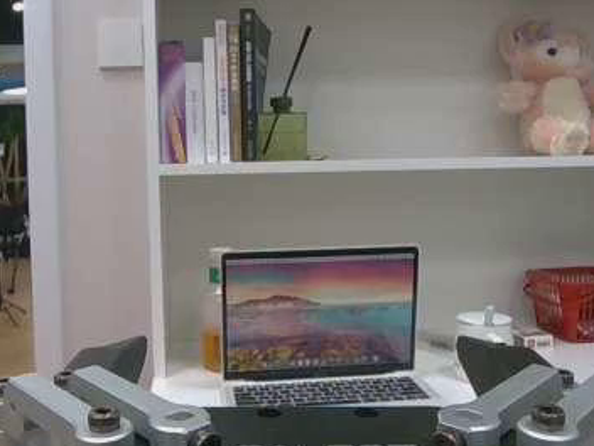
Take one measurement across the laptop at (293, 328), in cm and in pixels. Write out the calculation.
Physical size: about 29.6 cm
Edges: (223, 331), (415, 324)
Size in the image = sqrt((415 - 223)^2 + (331 - 324)^2) = 192 px
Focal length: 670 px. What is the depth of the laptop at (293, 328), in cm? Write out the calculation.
Depth = focal length * physical size / size in the image = 670 * 29.6 / 192 = 103.3 cm
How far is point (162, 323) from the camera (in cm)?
106.9
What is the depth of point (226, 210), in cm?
130.9
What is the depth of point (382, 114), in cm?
133.1
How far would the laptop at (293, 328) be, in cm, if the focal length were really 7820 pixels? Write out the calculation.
Depth = focal length * physical size / size in the image = 7820 * 29.6 / 192 = 1205.6 cm
